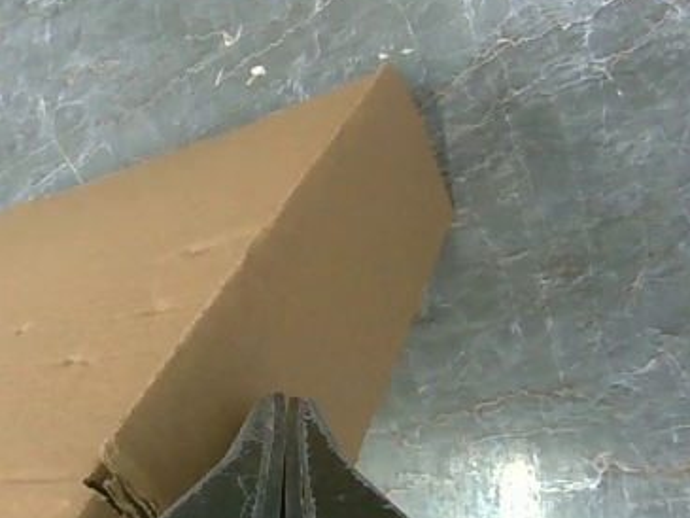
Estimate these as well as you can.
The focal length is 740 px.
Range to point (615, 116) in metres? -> about 0.250 m
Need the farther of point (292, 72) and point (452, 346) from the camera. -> point (292, 72)
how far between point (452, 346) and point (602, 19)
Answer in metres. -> about 0.122 m
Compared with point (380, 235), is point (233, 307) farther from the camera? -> no
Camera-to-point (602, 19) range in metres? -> about 0.254 m
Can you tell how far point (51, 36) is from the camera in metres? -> about 0.419 m
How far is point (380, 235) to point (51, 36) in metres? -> about 0.282 m
